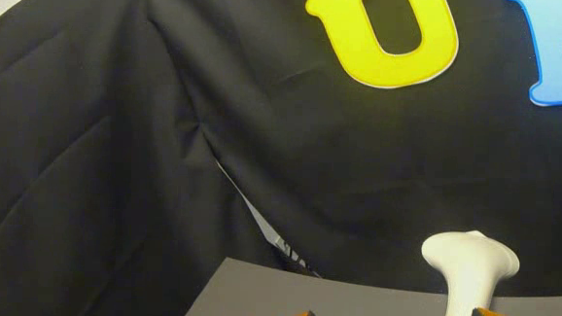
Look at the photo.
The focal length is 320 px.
**Question:** Determine whether the point at x=469, y=6 or the point at x=158, y=155 is closer to the camera.
**Answer:** point at x=469, y=6

**Question:** Can you estimate how far the point at x=158, y=155 is from the point at x=513, y=103? (in inches) Just the number.
**Answer:** 34

**Question:** For this image, determine the depth of the point at x=513, y=103. (in inches) Just the number.
**Answer:** 19

**Question:** how far away is the point at x=134, y=73 from the camera in this shot
(in inches) Just the number.
**Answer:** 31

**Question:** Need depth of the point at x=152, y=303 from the camera. (in inches) Just the number.
**Answer:** 32

**Question:** I want the one farther from the camera, the point at x=295, y=307 or the point at x=170, y=248.
**Answer:** point at x=170, y=248

